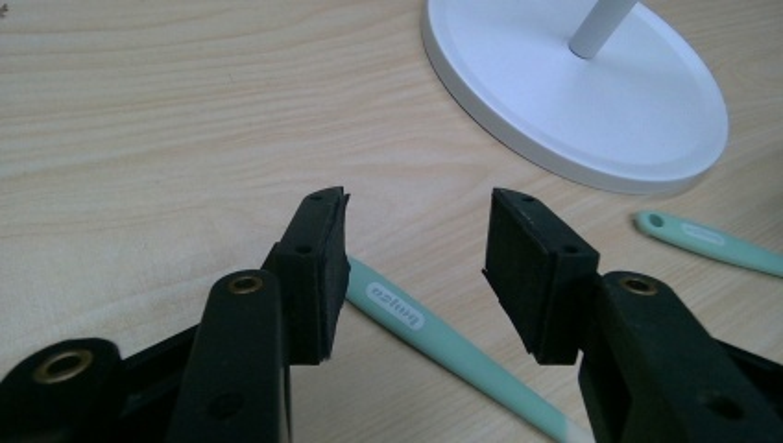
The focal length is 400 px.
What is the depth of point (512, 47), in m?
0.240
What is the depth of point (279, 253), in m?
0.077
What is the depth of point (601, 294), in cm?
7.5
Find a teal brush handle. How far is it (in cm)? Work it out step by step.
Pixel: (381, 299)
Edges: (454, 372), (473, 345)
Apparent size = sqrt((473 - 454)^2 + (372 - 345)^2) = 33 px
Actual size: about 1.2 cm
Depth = focal length * actual size / apparent size = 400 * 1.2 / 33 = 14.5 cm
